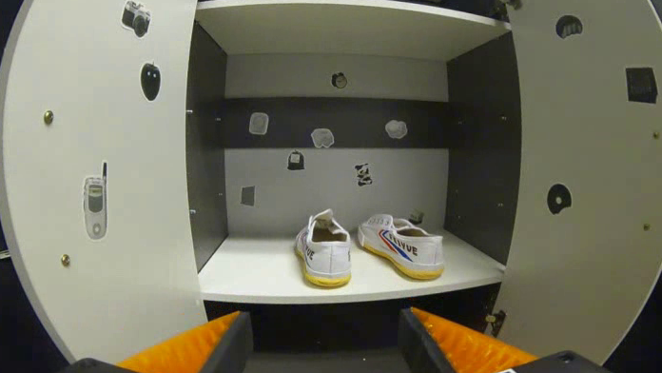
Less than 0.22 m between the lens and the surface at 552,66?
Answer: no
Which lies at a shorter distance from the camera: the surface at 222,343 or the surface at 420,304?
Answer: the surface at 222,343
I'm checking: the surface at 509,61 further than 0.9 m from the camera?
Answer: no
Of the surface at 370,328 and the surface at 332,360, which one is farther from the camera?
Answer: the surface at 370,328
